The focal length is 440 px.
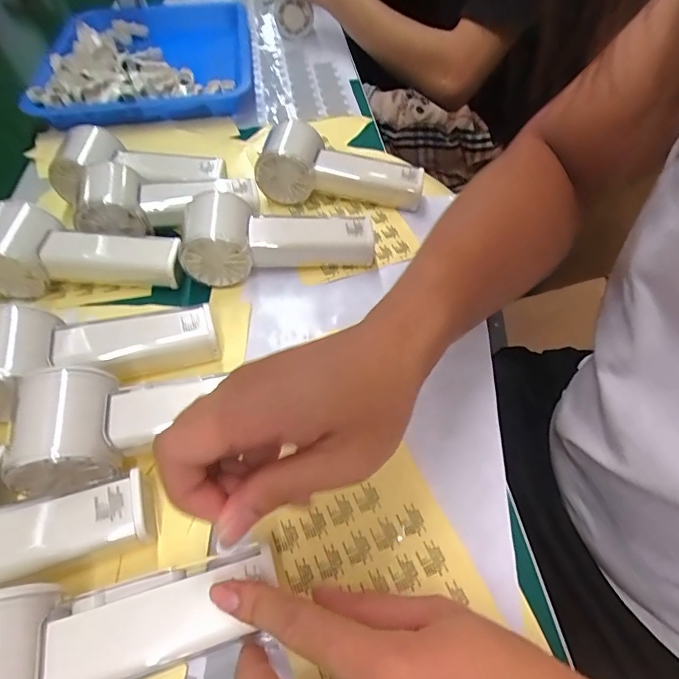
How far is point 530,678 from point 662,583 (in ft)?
0.638

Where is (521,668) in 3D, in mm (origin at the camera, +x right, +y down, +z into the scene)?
(67, 121, 160)

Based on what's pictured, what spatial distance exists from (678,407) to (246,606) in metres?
0.249

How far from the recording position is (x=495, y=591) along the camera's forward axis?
0.749ft

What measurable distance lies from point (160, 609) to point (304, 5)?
2.689 feet

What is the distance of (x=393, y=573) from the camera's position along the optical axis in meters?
0.234

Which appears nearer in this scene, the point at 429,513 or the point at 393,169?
the point at 429,513

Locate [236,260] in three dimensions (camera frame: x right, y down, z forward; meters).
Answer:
(-0.081, -0.062, 0.343)

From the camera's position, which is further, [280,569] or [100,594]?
[280,569]

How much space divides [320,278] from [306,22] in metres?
0.566

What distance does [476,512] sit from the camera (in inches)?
10.15

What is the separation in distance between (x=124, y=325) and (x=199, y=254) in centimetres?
7.6

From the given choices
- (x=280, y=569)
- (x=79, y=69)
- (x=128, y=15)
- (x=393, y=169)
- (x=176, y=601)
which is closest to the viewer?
(x=176, y=601)

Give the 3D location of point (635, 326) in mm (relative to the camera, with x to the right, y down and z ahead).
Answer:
(189, -8, 279)

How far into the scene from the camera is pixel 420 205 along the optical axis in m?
0.417

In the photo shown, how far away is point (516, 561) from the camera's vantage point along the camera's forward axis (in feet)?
0.782

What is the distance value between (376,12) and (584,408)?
509 millimetres

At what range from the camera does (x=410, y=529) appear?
24.6 cm

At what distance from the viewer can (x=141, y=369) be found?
297 millimetres

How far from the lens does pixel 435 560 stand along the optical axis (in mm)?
236

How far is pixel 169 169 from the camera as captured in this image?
1.340 ft

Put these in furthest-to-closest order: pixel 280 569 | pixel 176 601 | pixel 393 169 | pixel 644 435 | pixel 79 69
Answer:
pixel 79 69
pixel 393 169
pixel 644 435
pixel 280 569
pixel 176 601
